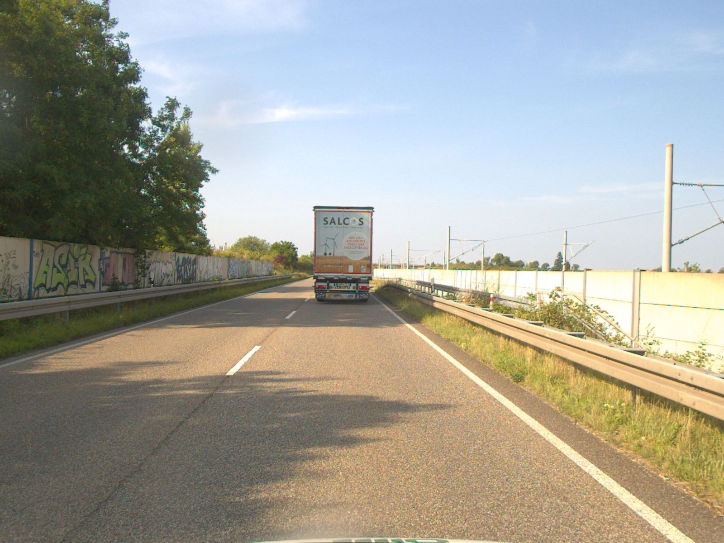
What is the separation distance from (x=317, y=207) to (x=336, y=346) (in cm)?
1687

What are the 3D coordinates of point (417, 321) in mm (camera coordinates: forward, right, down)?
(21709, 1660, 1421)

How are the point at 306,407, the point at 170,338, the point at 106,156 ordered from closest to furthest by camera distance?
the point at 306,407 → the point at 170,338 → the point at 106,156

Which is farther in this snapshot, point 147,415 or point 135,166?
point 135,166

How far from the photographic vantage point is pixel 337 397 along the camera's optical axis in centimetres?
858

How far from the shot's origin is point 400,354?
13.2 metres

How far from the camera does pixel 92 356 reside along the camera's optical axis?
1224cm

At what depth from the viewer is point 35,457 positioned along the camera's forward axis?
18.6 ft

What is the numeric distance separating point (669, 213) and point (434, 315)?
10.6m

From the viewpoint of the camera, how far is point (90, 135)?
21.9m

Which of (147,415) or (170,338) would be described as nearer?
(147,415)

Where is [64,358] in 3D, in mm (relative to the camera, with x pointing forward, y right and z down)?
(11837, -4840, 1350)

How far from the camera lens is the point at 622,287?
2551cm

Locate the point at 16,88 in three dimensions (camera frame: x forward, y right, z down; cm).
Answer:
(2157, -1030, -517)

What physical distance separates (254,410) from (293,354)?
4.91 meters

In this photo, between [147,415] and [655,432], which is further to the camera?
[147,415]

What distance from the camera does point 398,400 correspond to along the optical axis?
8.55 m

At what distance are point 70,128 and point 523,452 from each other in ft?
59.7

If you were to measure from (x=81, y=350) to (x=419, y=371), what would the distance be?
20.7 feet

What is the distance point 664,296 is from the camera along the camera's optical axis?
23.2 metres

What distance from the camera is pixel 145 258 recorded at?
30.7m

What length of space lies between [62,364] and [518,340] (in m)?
7.99

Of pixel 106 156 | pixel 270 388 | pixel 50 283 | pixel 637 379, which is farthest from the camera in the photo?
pixel 106 156
